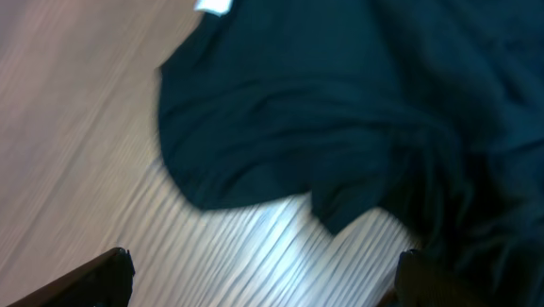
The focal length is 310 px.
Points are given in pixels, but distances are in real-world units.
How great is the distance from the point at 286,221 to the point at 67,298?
207 mm

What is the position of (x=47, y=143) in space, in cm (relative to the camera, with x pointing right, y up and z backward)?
(-24.3, 1.1, -32.1)

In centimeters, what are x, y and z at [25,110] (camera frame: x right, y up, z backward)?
(-27.6, 4.9, -33.2)

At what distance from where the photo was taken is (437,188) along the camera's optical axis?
23.8cm

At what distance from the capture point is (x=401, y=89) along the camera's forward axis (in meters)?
0.251

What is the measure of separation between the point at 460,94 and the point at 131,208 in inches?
11.99

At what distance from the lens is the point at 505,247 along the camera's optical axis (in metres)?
0.226

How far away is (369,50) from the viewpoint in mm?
259

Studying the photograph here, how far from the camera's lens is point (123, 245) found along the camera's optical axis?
291mm

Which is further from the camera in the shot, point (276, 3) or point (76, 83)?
point (76, 83)

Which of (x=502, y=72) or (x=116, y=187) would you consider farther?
(x=116, y=187)

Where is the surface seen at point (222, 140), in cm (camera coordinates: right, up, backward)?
(-4.6, 1.2, -27.9)

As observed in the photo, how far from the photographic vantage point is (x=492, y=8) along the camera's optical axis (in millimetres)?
242

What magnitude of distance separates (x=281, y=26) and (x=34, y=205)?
31.6 cm

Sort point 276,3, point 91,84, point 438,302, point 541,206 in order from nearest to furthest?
point 438,302 → point 541,206 → point 276,3 → point 91,84

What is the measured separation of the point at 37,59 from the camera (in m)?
0.335

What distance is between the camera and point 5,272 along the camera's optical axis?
31.8 centimetres

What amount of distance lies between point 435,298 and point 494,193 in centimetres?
19.9

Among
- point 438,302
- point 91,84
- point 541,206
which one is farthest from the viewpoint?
point 91,84

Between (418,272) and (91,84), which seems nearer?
(418,272)

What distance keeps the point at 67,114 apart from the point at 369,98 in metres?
0.306

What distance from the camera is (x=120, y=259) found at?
8.6 centimetres

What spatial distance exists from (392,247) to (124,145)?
0.261 m
